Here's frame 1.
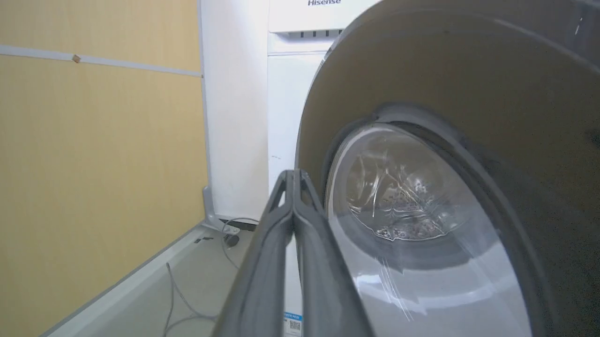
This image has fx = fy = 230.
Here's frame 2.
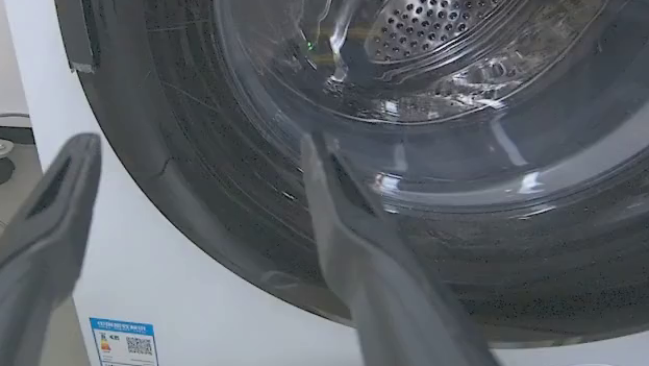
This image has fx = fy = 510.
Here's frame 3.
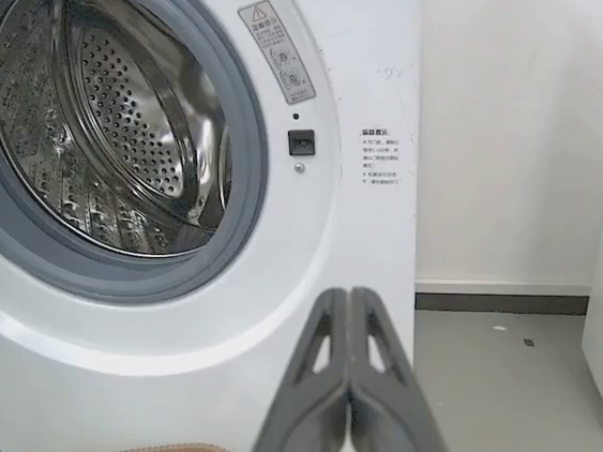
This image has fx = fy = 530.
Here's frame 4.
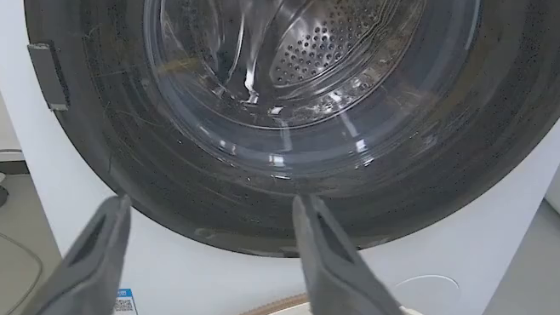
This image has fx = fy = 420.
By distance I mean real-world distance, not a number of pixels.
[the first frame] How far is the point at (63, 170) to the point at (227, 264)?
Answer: approx. 64 cm
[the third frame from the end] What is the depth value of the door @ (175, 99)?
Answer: approx. 34 cm
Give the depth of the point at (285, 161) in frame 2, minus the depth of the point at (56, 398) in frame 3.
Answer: -22 cm
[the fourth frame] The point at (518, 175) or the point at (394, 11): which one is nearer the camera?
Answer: the point at (394, 11)
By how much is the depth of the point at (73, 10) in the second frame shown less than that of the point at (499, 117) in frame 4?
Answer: 15 cm
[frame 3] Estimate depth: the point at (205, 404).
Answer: approx. 57 cm
